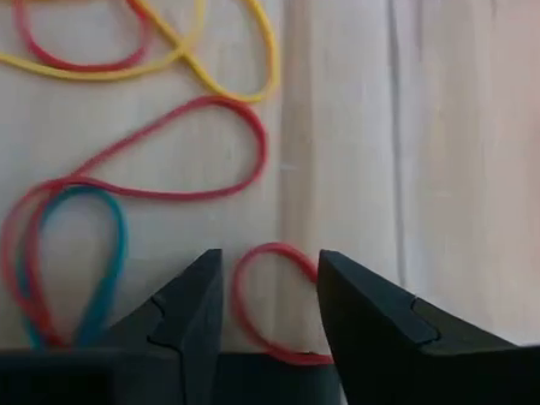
Query: Give the depth of the point at x=266, y=379 relative to the camera.
a: 11 cm
b: 50 cm
c: 110 cm
d: 23 cm
Result: a
Query: Could you estimate how far the point at x=202, y=249 is from the camera?
a: 21 cm
b: 5 cm
c: 3 cm
d: 11 cm
Result: d
Query: Distance of the point at x=266, y=379 relative to the point at x=383, y=85?
a: 22 cm
b: 11 cm
c: 5 cm
d: 2 cm
Result: b
Query: How far off is the point at x=445, y=106 from whoever took this picture?
a: 4 cm
b: 8 cm
c: 2 cm
d: 15 cm
Result: d
Query: quick q: the point at x=131, y=75 under 20 cm from the cam?
a: No
b: Yes
Result: b
Query: Give me the depth of the point at x=502, y=299.
a: 25 cm
b: 15 cm
c: 42 cm
d: 71 cm
Result: b
